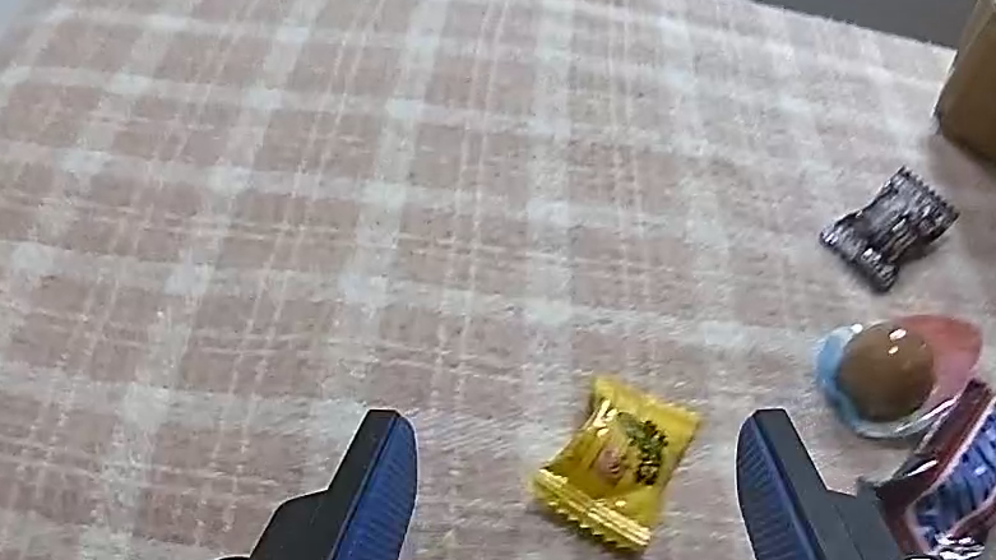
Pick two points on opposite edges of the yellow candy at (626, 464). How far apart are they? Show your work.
Real size ≈ 2.4 cm
Endpoints: (572, 437), (666, 485)
Size in pixels = √((666 - 572)² + (485 - 437)²) = 106 px
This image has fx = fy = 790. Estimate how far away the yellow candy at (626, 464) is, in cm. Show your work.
Depth = focal length × real size / size in pixels = 790 × 2.4 / 106 = 17.9 cm
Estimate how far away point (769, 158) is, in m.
0.271
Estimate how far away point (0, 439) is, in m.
0.144
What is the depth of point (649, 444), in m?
0.171
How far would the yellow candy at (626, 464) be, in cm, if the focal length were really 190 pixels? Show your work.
Depth = focal length × real size / size in pixels = 190 × 2.4 / 106 = 4.3 cm
